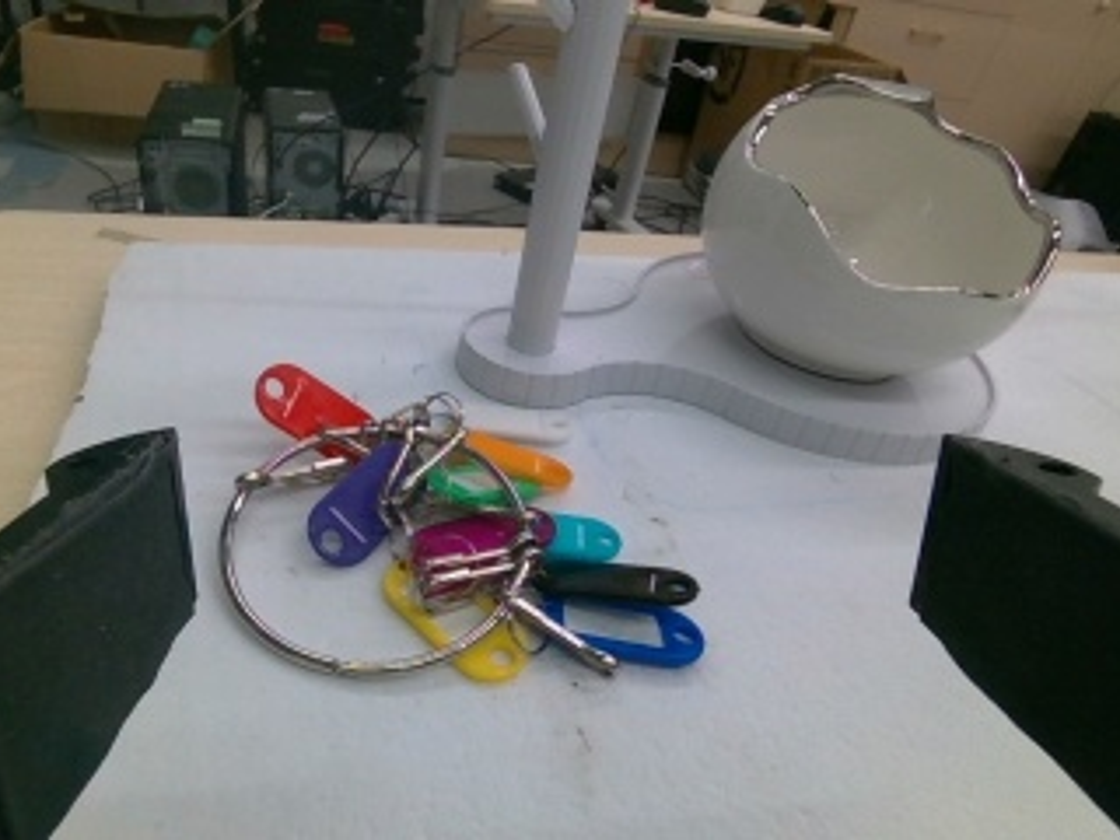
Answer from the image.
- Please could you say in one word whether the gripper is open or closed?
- Open
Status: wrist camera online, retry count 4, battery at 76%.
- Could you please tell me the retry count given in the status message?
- The retry count is 4.
- Q: distance between the white egg-shaped bowl at pixel (873, 246) and the upright post at pixel (575, 159)?
- 0.187 meters
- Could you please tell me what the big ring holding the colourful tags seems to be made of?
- It seems to be made of shiny metal.
- how wide the white egg-shaped bowl at pixel (873, 246) is?
- 0.126 meters
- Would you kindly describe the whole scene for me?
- A bunch of colourful key tags lies on a white surface, in front of a pale stand with a vertical pole. A rounded white bowl with a wavy, silvery rim rests on the stand's base. Behind the table there are black speakers, a cardboard box, cables and other furniture.
